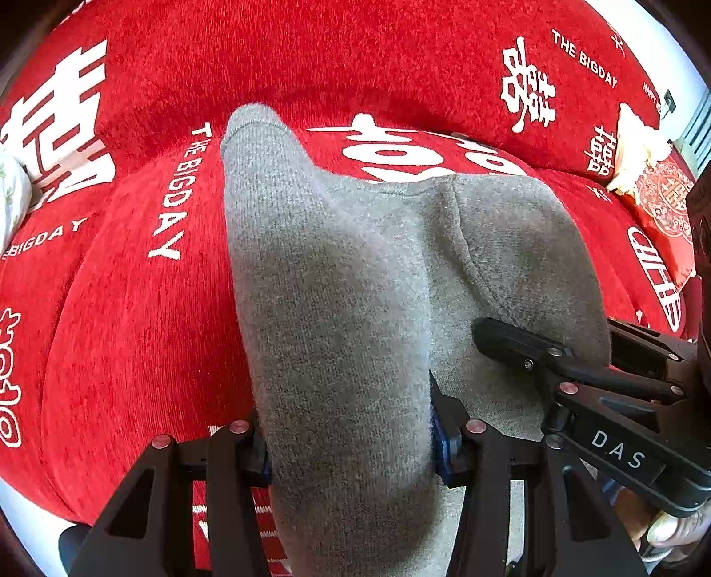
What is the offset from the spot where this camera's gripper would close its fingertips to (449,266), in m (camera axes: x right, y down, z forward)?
(0.047, -0.053, 0.005)

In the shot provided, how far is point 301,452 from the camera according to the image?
70 millimetres

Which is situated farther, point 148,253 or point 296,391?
point 148,253

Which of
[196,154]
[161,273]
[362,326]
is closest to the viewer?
[362,326]

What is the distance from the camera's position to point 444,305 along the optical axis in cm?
12.6

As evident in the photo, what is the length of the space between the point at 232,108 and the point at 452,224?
36.2cm

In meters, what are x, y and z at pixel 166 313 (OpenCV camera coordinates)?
(-0.132, 0.007, 0.156)

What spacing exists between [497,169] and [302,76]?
0.318 metres

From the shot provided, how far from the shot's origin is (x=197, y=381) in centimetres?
14.0

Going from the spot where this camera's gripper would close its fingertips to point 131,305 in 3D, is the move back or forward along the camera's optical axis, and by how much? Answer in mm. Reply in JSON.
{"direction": "forward", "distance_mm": 24}

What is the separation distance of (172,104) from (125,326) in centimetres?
32.2

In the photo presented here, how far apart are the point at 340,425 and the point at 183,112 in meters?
0.436

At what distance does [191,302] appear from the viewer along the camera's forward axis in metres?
0.163

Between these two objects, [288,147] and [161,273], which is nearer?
[288,147]

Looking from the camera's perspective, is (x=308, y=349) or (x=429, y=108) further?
(x=429, y=108)

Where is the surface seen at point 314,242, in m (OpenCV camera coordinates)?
(-0.014, -0.020, 0.089)

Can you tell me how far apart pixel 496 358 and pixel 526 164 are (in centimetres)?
52.7

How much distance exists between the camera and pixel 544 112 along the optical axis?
357 mm

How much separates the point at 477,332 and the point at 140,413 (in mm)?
203

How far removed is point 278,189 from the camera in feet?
0.303

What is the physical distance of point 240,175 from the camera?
0.094m

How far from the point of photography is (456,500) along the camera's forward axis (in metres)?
0.083

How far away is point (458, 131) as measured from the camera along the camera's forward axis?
1.291 ft

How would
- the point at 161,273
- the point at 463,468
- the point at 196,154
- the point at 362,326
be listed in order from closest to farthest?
the point at 463,468
the point at 362,326
the point at 161,273
the point at 196,154

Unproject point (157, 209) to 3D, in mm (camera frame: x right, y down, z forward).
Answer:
(-204, -95, 213)

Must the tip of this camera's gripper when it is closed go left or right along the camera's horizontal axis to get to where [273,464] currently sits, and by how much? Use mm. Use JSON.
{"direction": "left", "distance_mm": 25}

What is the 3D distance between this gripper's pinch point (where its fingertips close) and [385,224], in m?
0.077
